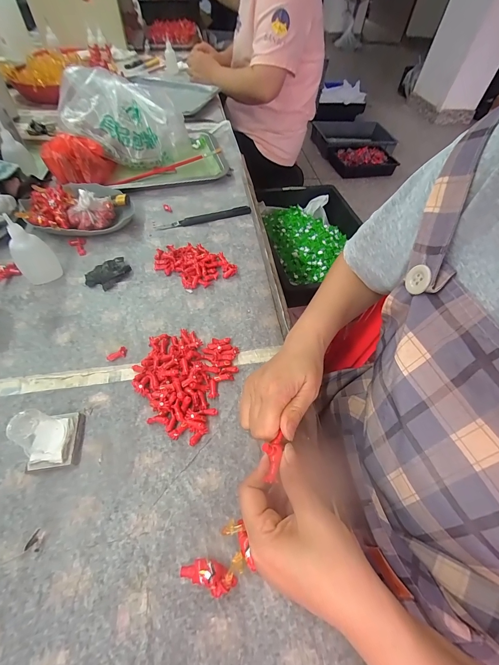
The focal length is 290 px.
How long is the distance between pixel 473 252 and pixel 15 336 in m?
0.47

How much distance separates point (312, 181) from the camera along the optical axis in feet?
6.45

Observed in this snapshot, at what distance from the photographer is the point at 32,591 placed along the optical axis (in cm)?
22.3

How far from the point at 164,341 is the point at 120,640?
0.832 ft

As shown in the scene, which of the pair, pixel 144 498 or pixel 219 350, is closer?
pixel 144 498

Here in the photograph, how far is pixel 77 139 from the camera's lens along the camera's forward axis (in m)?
0.49

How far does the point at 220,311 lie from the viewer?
390 mm

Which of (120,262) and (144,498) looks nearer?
(144,498)

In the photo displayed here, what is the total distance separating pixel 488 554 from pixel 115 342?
380 millimetres

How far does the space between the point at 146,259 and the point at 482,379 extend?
0.42 meters

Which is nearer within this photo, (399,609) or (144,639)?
(399,609)

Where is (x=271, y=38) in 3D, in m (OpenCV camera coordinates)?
(0.056, -0.733, 0.735)

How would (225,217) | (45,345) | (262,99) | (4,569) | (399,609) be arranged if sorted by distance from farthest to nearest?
(262,99), (225,217), (45,345), (4,569), (399,609)

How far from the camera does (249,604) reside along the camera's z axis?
22.4 centimetres

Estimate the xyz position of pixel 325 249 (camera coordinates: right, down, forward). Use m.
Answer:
(0.214, -0.232, 0.827)

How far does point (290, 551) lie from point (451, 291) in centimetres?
21.8

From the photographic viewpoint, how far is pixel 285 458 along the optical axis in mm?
240

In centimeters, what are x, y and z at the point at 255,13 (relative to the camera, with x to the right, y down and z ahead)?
(1.4, -79.7, 73.7)

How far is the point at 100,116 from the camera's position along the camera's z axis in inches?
20.13

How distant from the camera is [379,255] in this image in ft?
1.03

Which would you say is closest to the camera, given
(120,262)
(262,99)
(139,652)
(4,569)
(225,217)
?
(139,652)

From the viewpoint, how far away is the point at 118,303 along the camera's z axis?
1.284ft

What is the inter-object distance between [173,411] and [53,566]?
14.6 cm
